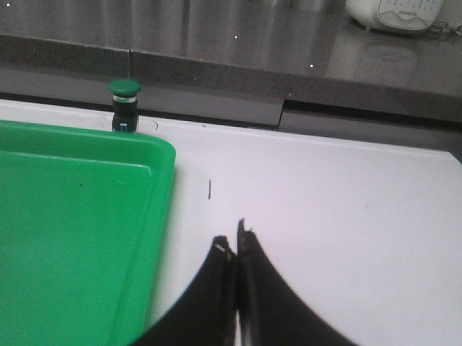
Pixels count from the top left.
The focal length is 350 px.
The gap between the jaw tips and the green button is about 0.352 meters.
